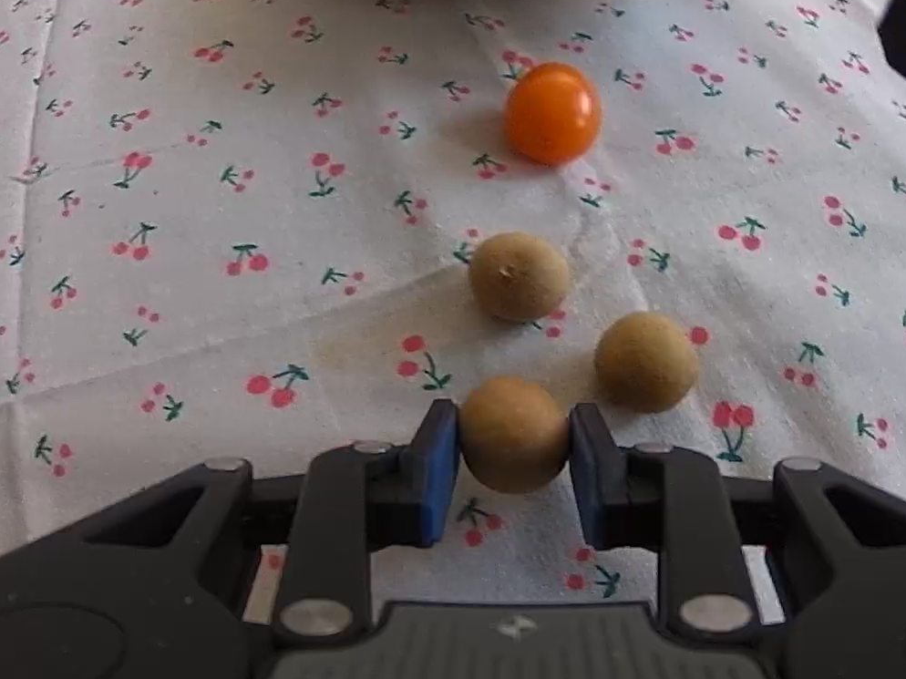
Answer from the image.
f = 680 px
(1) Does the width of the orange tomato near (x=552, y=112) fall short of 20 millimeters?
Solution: Nope
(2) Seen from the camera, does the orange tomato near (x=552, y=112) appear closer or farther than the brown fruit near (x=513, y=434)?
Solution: farther
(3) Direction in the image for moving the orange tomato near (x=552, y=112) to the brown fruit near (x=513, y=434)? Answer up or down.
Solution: down
